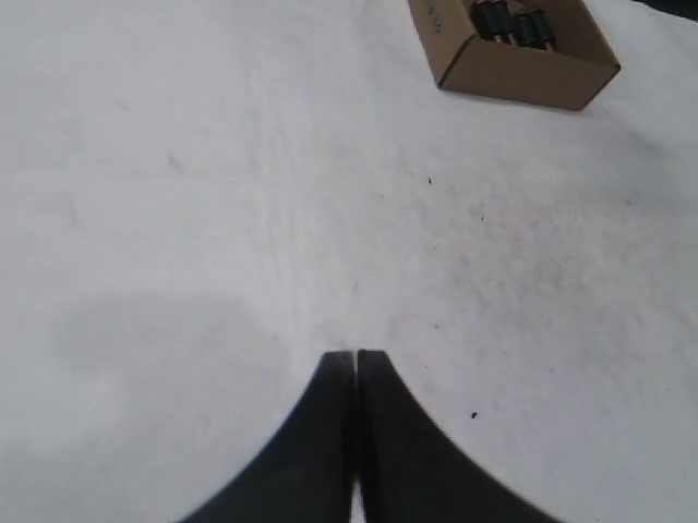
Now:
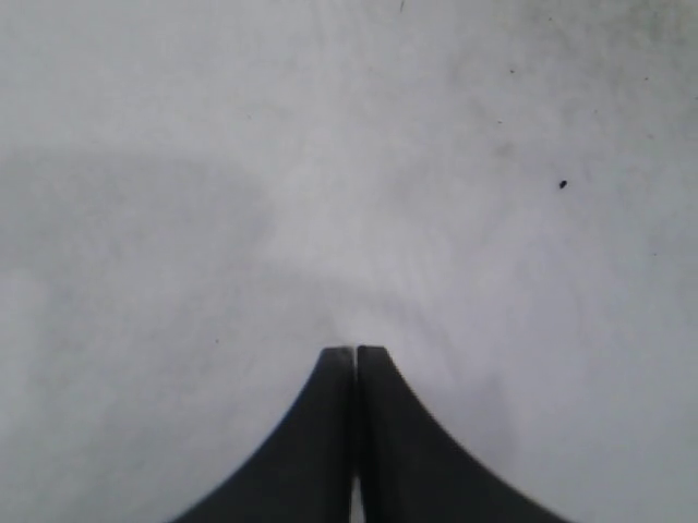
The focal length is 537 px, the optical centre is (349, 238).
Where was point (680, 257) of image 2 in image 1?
[566, 463]
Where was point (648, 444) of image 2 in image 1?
out of view
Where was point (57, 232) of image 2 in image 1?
[113, 466]
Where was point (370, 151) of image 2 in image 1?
hidden
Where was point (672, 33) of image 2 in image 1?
[565, 276]
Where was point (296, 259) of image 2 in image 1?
hidden
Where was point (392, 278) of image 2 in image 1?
hidden
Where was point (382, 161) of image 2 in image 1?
hidden
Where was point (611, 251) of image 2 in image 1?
[506, 460]
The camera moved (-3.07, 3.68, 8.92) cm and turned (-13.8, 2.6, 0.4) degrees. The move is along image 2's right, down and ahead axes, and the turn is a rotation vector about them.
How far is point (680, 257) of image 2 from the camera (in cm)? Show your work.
Match in image 1: (566, 463)
Lens distortion: small
With the camera's turn undone = (566, 463) rotated by (13.8, -2.6, -0.4) degrees = (526, 319)
Shift in x = 526 - 680 = -154 px
Pixels from centre = 526 - 349 = 177 px
Depth = (focal length * move right - pixels from centre * move ahead) / shift = (537 * (-3.07) - 177 * 8.92) / (-154) = (-1648.59 - 1578.84) / (-154) = -3227.43 / (-154) = 21.0 cm
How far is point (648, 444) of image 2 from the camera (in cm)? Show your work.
Match in image 1: out of view, so can't triangulate
Estimated depth ≈ 17.6 cm
